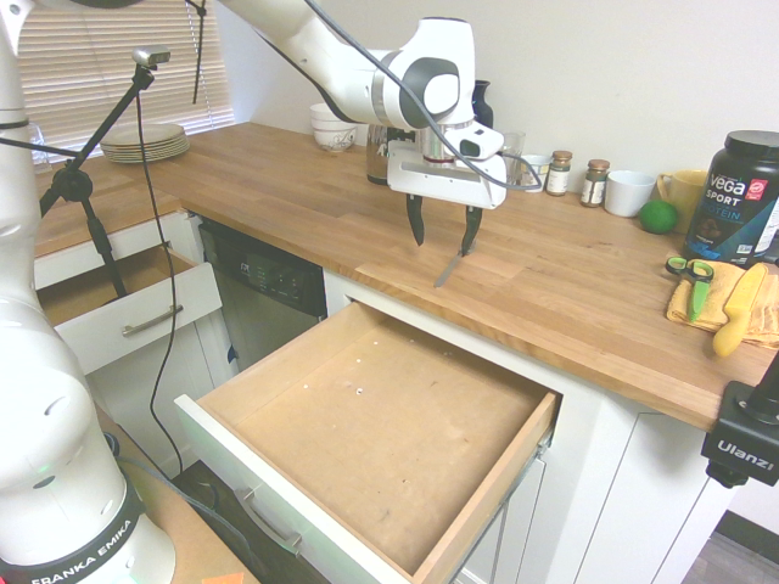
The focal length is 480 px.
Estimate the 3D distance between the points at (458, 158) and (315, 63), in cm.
23.5
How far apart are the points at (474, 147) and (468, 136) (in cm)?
1.9
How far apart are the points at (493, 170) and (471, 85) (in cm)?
12.0
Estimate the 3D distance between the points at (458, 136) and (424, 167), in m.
0.091
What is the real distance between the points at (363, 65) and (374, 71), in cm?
2.4
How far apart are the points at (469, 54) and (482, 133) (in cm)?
10.6
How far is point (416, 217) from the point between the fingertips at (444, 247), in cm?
7.1
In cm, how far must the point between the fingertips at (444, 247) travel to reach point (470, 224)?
7.9
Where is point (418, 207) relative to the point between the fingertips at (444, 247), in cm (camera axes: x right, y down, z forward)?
-4.8, -6.5, -2.3
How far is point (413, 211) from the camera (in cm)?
80.7
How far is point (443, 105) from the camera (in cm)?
60.7
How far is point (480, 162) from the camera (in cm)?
67.9
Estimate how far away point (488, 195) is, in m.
0.705
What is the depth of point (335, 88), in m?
0.632
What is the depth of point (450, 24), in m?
0.606
